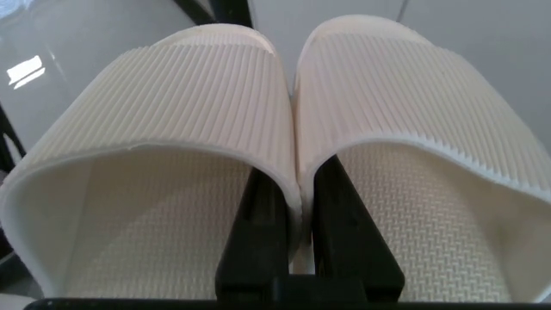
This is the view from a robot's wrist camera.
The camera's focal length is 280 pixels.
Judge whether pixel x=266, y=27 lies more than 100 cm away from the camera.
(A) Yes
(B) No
(B) No

